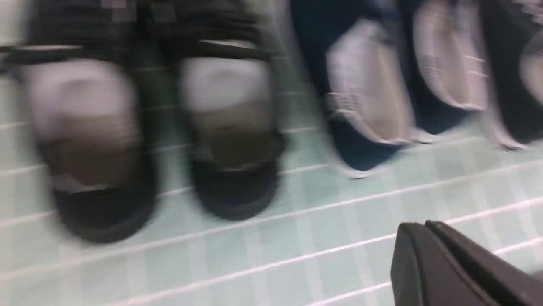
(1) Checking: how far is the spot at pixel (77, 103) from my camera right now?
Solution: 11.6 in
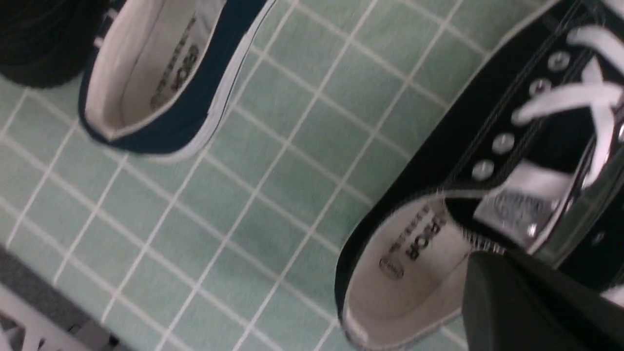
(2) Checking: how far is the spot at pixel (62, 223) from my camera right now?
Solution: 13.7 in
